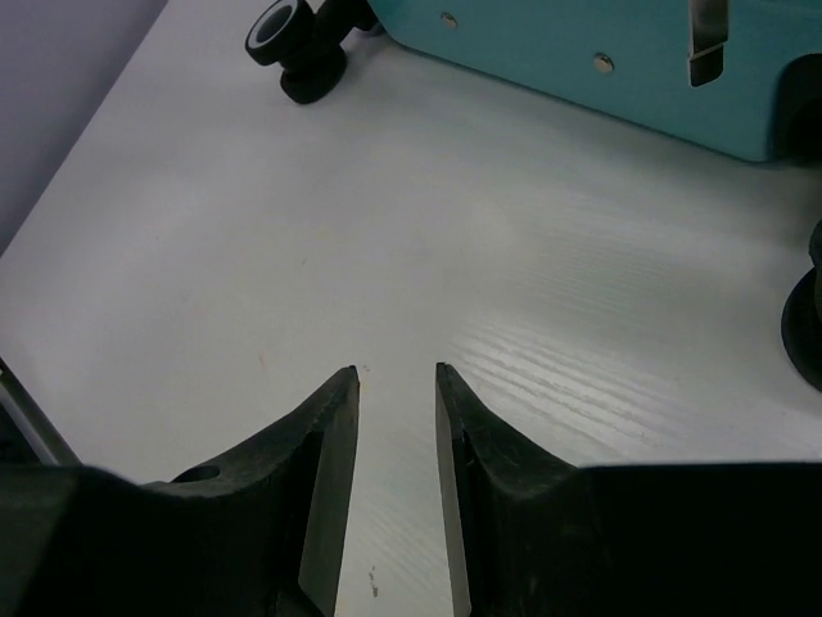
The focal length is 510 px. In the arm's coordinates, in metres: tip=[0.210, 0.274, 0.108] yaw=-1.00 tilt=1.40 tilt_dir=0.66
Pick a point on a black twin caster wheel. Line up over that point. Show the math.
Black twin caster wheel: at (292, 37)
Where the gripper would land: (497, 442)
Offset right in the image ≈ -0.097 m
Offset up in the image ≈ 0.268 m
Image right, in the arm's axes = (cos(yaw), sin(yaw)) = (cos(-1.00), sin(-1.00)) = (0.540, -0.841)
Image up, in the arm's axes = (-sin(yaw), cos(yaw)) = (0.841, 0.540)
Move = offset right · image right + offset up · image up = -0.097 · (0.540, -0.841) + 0.268 · (0.841, 0.540) = (0.173, 0.226) m
New position = tip + move = (0.210, 0.274) + (0.173, 0.226) = (0.383, 0.500) m
Length of the move = √(0.173² + 0.226²) = 0.285 m
Already lined up (within 0.02 m)? 0.285 ≥ 0.02, so no
